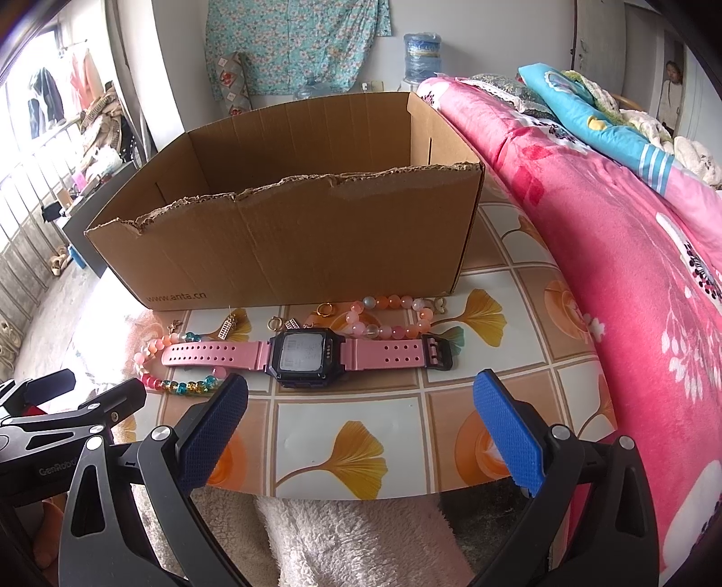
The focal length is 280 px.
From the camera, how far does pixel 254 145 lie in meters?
0.309

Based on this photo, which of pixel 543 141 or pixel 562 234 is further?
pixel 543 141

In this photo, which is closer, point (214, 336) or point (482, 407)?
point (482, 407)

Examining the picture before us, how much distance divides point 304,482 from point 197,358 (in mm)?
121

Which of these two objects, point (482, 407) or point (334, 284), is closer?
point (482, 407)

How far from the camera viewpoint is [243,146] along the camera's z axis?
30.9 centimetres

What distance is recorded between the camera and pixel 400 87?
163.0 centimetres

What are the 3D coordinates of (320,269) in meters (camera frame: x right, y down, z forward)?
(-0.026, -0.021, 0.196)

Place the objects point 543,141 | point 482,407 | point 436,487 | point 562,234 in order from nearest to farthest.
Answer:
1. point 482,407
2. point 436,487
3. point 562,234
4. point 543,141

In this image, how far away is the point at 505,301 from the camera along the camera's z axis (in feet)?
0.673

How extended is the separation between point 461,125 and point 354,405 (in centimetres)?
60.1

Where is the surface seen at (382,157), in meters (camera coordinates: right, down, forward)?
(0.034, -0.188, 0.336)

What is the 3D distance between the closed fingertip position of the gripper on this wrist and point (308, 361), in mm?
57

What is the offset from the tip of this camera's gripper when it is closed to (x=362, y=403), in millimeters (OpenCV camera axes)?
(2, 31, 41)

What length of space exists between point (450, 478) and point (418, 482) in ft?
0.063

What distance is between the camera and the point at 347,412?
0.167m

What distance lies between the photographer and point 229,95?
140.2 centimetres

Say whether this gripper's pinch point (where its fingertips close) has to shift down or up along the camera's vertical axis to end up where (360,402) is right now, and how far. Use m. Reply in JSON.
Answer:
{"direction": "down", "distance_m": 0.030}

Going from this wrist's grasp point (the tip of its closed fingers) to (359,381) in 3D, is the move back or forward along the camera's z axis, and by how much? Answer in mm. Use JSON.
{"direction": "forward", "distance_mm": 51}

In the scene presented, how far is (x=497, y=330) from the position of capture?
19.1cm

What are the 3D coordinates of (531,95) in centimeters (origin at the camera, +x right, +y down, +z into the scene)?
(44.3, -51.9, 45.9)

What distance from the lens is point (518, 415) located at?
0.073 m

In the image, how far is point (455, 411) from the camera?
160 millimetres

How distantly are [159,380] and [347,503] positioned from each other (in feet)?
0.566

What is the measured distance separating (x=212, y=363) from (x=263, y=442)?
0.229ft

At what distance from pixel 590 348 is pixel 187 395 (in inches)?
12.96

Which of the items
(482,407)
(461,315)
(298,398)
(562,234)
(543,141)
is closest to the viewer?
(482,407)
